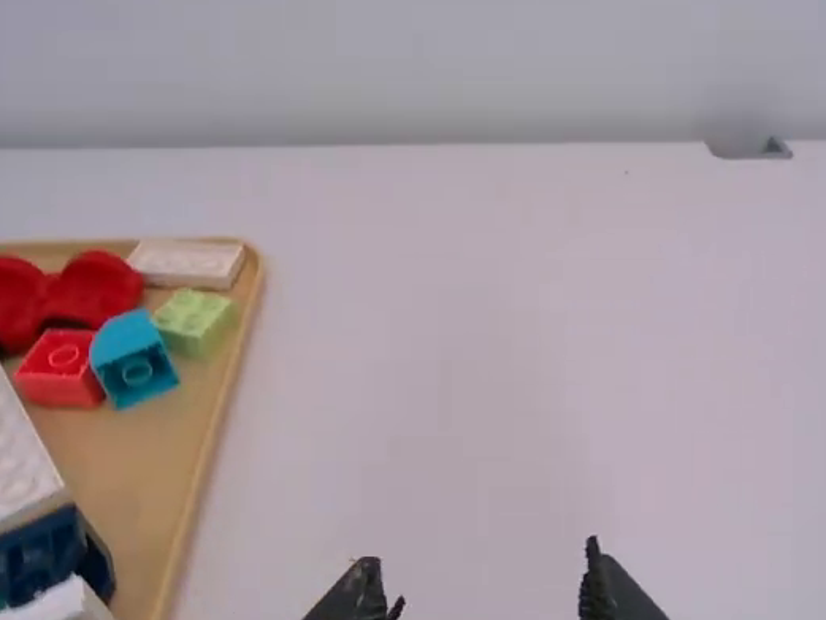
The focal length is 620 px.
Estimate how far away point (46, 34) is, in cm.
46.1
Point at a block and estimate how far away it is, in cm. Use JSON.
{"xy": [130, 360], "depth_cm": 28.9}
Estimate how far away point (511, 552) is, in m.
0.253
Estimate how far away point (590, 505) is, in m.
0.269
